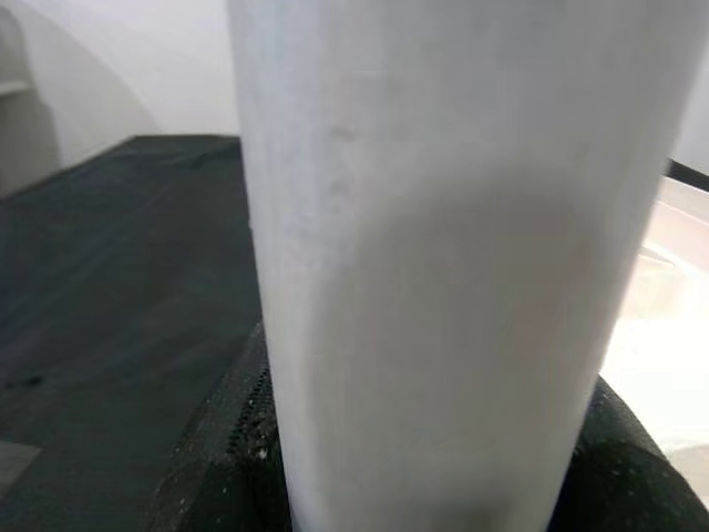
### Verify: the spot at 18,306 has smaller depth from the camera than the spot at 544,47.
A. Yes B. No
B.

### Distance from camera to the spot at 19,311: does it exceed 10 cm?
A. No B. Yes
B.

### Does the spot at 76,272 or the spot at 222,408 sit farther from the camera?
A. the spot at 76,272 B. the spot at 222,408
A.

